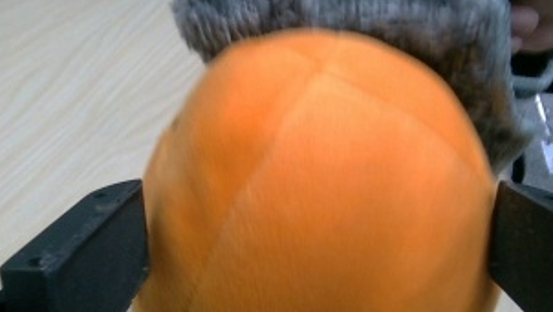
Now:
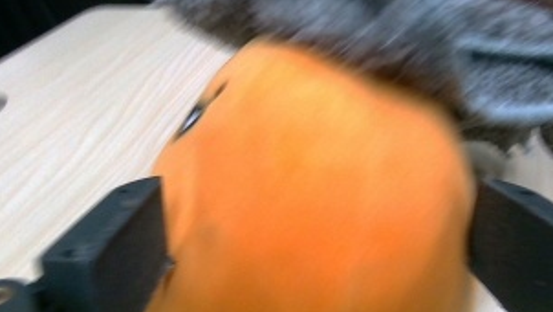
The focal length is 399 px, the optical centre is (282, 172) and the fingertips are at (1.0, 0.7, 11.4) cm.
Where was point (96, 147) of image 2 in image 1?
[31, 105]
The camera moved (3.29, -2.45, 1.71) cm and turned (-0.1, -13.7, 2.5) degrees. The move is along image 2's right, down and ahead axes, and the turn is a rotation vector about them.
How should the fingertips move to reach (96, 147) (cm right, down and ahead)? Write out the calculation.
Match in image 1: (31, 105)
Lens distortion: small
Without the rotation = (31, 105) rotated by (0.1, 13.7, -2.5) degrees = (146, 119)
Shift in x = 146 - 96 = 50 px
Pixels from centre = 146 - 282 = -136 px
Depth = (focal length * move right - pixels from centre * move ahead) / shift = (399 * 3.29 - (-136) * 1.71) / 50 = (1312.71 - (-232.56)) / 50 = 1545.27 / 50 = 30.9 cm
Right of the camera = (x - centre x) * depth / focal length = (96 - 282) * 30.9 / 399 = -14.4 cm
Down from the camera = (y - centre y) * depth / focal length = (147 - 172) * 30.9 / 399 = -1.9 cm
Offset = (right, down, depth) - fingertips = (-14.4, -1.9, 30.9) - (1.0, 0.7, 11.4) = (-15.4, -2.6, 19.5) cm
Would closing now pinch that exact spot? no
